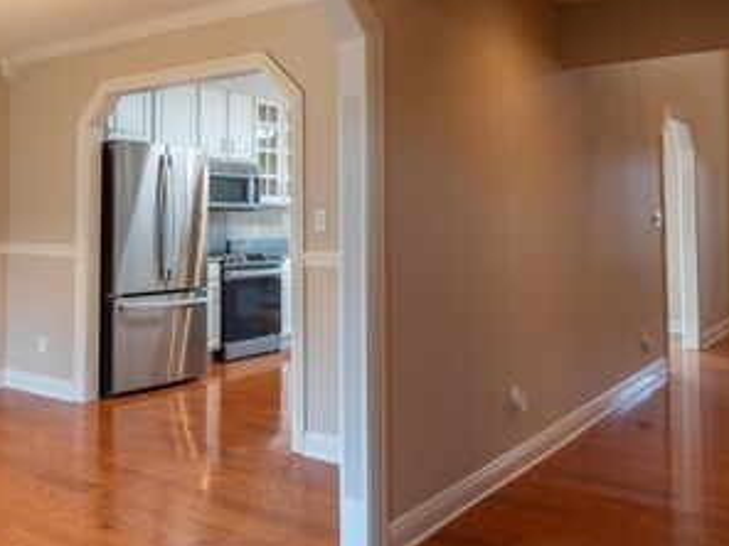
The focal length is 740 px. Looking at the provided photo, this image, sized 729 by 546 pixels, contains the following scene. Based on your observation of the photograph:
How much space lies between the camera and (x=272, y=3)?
3939 millimetres

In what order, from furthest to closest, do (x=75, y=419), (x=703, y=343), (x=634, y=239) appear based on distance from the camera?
(x=703, y=343)
(x=634, y=239)
(x=75, y=419)

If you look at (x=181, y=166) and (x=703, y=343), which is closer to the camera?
(x=181, y=166)

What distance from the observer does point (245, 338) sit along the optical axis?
21.7 ft

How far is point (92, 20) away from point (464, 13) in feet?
7.93

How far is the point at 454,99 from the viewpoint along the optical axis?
10.4 feet

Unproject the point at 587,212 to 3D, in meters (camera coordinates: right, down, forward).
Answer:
(1.32, -0.38, 4.61)

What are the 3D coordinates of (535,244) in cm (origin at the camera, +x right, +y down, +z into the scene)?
(86, -16, 392)

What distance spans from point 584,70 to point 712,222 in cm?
429

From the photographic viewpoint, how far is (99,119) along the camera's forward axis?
479 cm

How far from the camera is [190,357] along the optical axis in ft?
18.6

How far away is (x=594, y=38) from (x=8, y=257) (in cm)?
433

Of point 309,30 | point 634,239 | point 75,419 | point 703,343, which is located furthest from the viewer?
point 703,343

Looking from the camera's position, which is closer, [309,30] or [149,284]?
[309,30]

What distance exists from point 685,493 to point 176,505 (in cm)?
231

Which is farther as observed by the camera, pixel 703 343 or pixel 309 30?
pixel 703 343

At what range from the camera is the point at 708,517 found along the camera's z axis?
11.2 feet

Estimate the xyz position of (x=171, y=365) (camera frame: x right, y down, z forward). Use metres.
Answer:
(-1.47, 0.68, 5.50)

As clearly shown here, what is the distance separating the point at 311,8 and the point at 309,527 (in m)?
2.55

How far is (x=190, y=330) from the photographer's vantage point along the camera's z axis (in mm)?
5631

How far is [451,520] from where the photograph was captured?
3270 millimetres

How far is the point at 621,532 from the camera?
3.24 metres

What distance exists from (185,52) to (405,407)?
2.62 m
